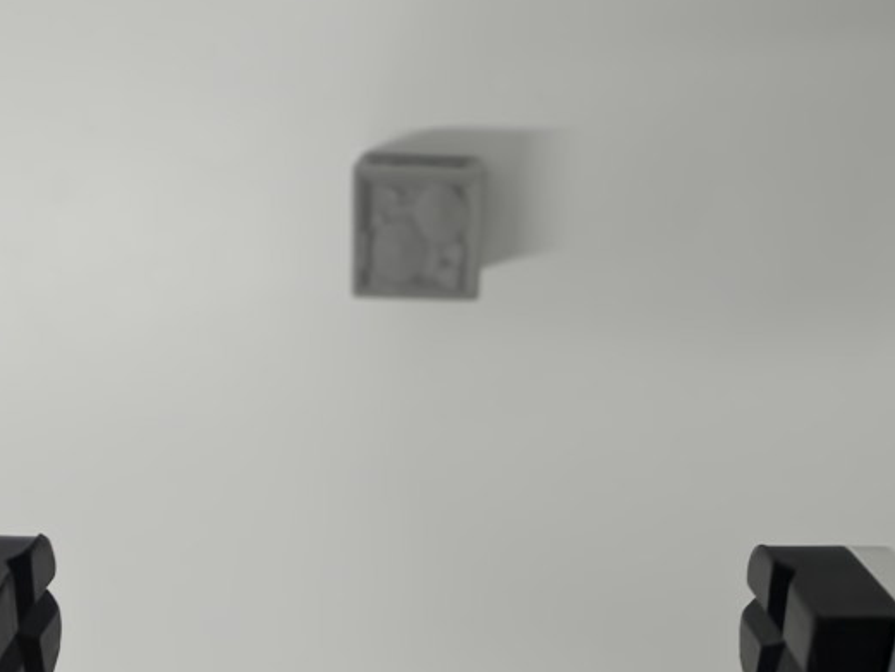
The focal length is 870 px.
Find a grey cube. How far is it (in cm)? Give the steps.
Position in the image: (418, 201)
Opposite edges: (356, 224), (482, 227)
Size in pixels = √((482 − 356)² + (227 − 224)²) = 126 px
True size ≈ 5.1 cm
Depth = focal length × true size ÷ size in pixels = 870 × 5.1 ÷ 126 = 35.2 cm
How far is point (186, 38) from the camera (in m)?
0.385
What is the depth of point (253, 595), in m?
0.461
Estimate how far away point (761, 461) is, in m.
0.437
